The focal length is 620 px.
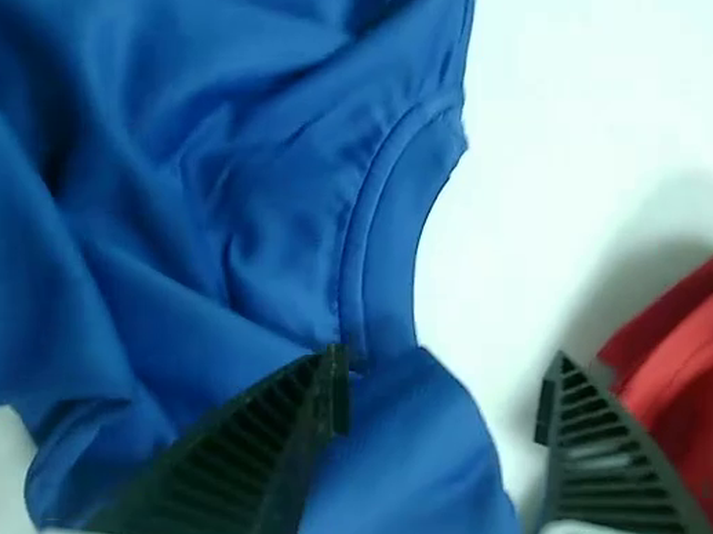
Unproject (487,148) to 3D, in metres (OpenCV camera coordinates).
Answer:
(0.047, -0.042, 0.220)

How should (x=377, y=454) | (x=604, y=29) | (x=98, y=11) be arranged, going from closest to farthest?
(x=377, y=454) < (x=98, y=11) < (x=604, y=29)

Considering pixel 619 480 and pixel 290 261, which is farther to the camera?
pixel 290 261

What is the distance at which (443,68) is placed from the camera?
212 millimetres

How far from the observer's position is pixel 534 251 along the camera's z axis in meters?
0.218

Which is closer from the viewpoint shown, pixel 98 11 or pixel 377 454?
pixel 377 454

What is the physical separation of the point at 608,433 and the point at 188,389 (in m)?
0.129

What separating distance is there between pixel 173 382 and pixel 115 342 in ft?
0.067

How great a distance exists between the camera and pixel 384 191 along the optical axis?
0.206m

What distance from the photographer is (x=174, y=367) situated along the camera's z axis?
0.190m

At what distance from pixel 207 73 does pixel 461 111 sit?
0.086 m

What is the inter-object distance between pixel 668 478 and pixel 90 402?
156 mm

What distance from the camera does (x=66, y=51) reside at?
19.0 cm

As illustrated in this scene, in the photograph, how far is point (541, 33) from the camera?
9.08 inches

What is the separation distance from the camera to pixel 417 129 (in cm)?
20.9

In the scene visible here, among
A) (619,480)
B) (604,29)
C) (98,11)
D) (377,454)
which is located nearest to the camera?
(619,480)

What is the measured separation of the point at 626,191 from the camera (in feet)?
0.746

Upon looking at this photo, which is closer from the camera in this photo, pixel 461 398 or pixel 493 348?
pixel 461 398

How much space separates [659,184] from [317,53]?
13.5 cm

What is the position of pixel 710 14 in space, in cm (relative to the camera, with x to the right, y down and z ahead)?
(14.2, -10.1, 24.5)

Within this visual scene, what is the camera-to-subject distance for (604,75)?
23.3 cm

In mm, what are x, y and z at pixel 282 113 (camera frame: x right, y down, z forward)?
(-24, -50, 204)

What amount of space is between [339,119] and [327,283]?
0.054m
